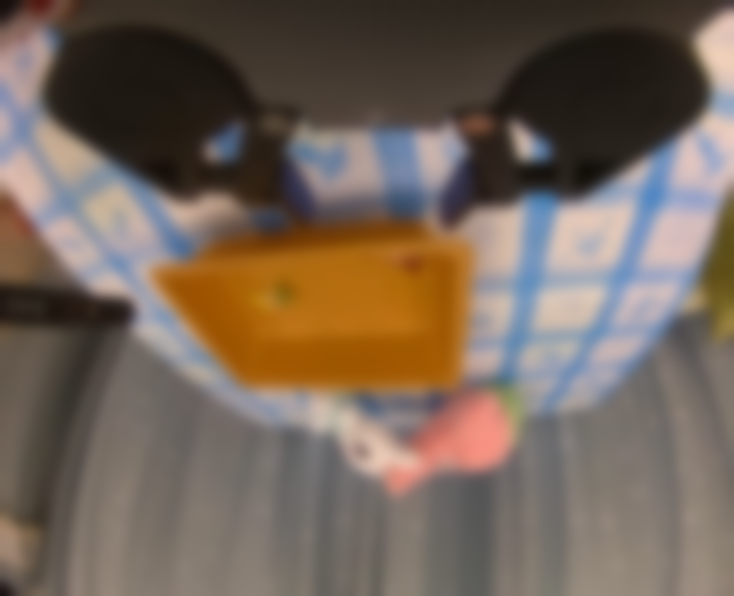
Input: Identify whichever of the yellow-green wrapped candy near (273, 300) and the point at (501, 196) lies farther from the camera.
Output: the yellow-green wrapped candy near (273, 300)
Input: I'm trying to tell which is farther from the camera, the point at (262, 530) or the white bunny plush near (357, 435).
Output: the point at (262, 530)
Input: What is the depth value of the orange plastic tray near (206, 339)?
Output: ~330mm
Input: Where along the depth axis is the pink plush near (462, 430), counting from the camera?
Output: ~449mm
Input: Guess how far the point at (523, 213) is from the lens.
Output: ~262mm
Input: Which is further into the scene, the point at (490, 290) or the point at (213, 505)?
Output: the point at (213, 505)
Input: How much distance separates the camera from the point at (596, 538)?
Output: ~469mm
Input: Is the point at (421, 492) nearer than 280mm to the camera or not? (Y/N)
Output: N
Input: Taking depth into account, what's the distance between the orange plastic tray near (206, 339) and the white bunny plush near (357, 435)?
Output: ~259mm
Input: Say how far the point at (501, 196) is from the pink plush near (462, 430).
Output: ~423mm
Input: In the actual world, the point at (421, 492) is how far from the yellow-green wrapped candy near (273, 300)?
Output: ~494mm
